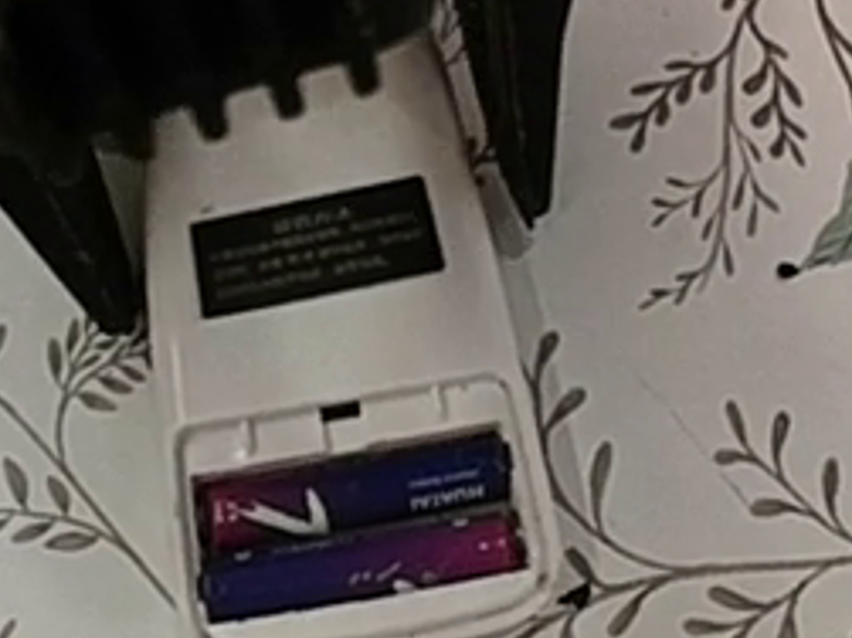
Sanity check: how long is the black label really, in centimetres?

3.7 centimetres

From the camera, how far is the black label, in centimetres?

17.5 centimetres

